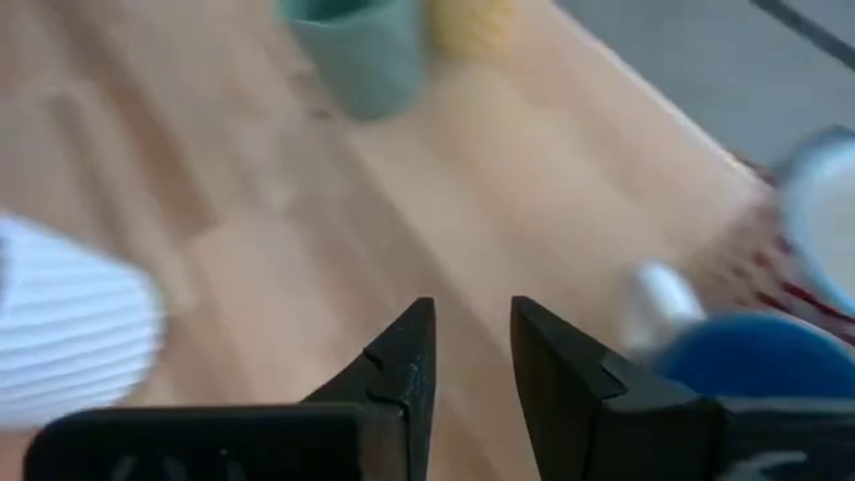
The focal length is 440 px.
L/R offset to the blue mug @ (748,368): right by 10.6 cm
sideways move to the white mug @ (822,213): right by 13.8 cm
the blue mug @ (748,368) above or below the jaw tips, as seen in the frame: below
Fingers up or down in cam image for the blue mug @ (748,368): down
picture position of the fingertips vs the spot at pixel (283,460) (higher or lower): higher
